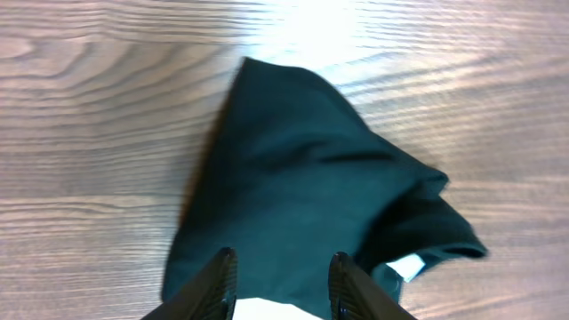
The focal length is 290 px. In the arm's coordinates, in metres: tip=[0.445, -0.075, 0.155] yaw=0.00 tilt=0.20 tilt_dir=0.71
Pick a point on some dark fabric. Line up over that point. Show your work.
Dark fabric: pixel (313, 191)
Spot straight below the gripper: (257, 144)
Gap right in the picture ≈ 0.046 m
Gap up in the picture ≈ -0.040 m
Picture right, in the arm's axes = (cos(yaw), sin(yaw)) = (cos(0.00), sin(0.00)) = (1.000, 0.000)
Picture up, in the arm's axes = (-sin(yaw), cos(yaw)) = (0.000, 1.000)
Move = gap right * picture right + gap up * picture up = 0.046 * (1.000, 0.000) + (-0.040) * (0.000, 1.000) = (0.046, -0.040) m
Target = tip + move = (0.445, -0.075) + (0.046, -0.040) = (0.491, -0.115) m
Length of the move = sqrt(0.046^2 + (-0.040)^2) = 0.061 m
Lined up already (within 0.02 m)? 0.061 >= 0.02, so no
